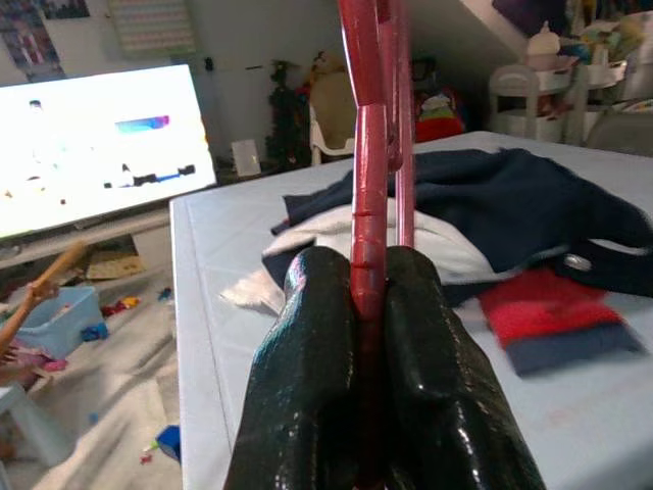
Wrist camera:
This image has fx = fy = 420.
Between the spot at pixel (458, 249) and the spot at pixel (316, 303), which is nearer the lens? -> The spot at pixel (316, 303), by the look of it.
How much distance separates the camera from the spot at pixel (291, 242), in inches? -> The depth is 14.2 inches.
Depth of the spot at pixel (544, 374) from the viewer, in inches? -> 10.2 inches or so.
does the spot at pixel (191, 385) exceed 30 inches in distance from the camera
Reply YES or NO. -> NO
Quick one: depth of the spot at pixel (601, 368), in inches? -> Its depth is about 10.2 inches.
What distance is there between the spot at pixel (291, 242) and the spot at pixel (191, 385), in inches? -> Approximately 5.4 inches.
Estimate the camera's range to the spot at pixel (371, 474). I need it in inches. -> 2.7 inches from the camera.
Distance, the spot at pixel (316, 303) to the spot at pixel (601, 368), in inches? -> Around 10.4 inches, point to point.
